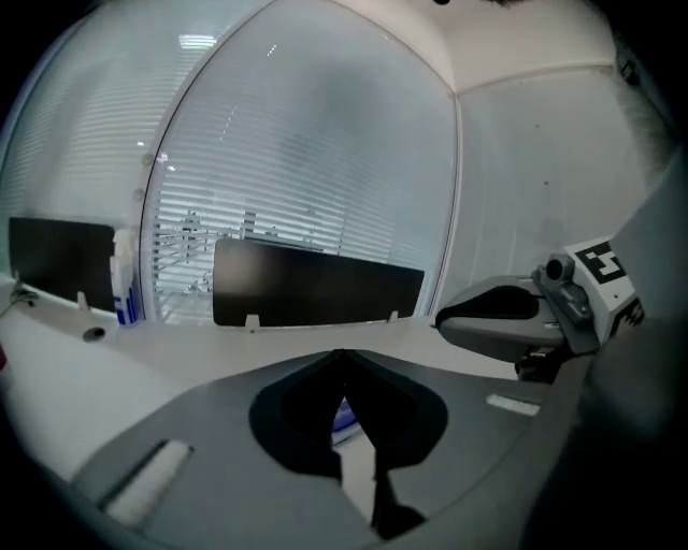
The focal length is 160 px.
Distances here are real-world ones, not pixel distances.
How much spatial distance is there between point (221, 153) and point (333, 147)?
0.298 metres

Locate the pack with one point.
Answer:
(344,414)

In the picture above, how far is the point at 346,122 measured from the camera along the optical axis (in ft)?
1.291

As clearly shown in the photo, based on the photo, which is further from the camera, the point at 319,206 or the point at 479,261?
the point at 479,261

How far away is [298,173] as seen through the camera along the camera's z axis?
378 millimetres

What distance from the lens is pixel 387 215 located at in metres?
0.541

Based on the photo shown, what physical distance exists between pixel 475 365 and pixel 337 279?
0.529 meters

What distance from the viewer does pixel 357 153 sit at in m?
0.435

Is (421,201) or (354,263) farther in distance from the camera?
(421,201)

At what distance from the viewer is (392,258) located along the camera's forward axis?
596mm

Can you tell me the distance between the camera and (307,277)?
1.416 ft

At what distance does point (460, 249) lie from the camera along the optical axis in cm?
73.3

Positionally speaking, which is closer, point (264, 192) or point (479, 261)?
point (264, 192)

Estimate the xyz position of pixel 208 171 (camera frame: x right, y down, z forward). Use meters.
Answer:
(-0.319, -0.240, 0.275)

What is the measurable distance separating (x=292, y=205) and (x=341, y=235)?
0.534 ft

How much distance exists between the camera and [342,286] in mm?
489

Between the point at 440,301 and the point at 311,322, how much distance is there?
70.1 cm

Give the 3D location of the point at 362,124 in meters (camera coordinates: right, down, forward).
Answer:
(0.060, -0.488, 0.416)
